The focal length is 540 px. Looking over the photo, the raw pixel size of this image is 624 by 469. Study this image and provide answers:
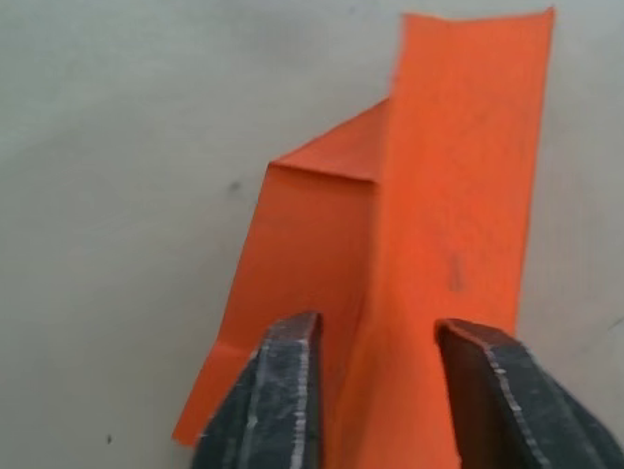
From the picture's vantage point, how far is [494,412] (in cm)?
6.8

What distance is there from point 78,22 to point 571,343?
178 mm

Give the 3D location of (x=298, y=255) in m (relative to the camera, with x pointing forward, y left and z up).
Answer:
(0.125, 0.003, -0.005)

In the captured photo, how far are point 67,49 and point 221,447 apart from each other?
0.522 ft

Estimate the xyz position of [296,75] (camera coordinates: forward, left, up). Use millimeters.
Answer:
(158, 4, 46)

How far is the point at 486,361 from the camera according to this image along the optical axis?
7.5 cm

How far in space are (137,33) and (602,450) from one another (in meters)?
0.173

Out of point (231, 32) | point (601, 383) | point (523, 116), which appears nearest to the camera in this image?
point (601, 383)

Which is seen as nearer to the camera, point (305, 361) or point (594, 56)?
point (305, 361)

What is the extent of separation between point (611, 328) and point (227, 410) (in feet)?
0.295

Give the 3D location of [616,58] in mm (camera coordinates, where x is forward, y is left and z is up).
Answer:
(143, -84, 49)

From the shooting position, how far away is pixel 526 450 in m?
0.060

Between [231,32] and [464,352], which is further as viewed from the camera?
[231,32]

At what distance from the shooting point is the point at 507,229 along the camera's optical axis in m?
0.123

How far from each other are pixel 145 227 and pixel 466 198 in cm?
8.3

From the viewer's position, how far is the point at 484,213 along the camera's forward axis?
0.410 ft

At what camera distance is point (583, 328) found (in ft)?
0.375

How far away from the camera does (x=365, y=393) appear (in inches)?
4.10

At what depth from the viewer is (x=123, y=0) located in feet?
0.605

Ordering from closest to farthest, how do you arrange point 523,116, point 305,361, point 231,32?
point 305,361 < point 523,116 < point 231,32

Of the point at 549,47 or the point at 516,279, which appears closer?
the point at 516,279

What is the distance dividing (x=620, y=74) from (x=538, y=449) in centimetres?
12.1

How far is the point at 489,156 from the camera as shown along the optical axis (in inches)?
5.22
